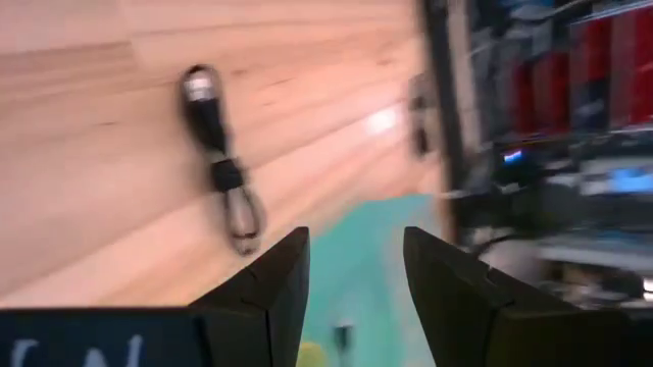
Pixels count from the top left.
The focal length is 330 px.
Aligning the fingers with the translucent teal plastic bin at pixel (372, 267), as seen in the wrist camera, takes a vertical move of 14.9 cm down.
Only counting the approach direction, the translucent teal plastic bin at pixel (372, 267) is forward of the fingertip plane by 21.0 cm.
For the fingers to line up with the translucent teal plastic bin at pixel (372, 267), the hand should shift 3.6 cm to the right.
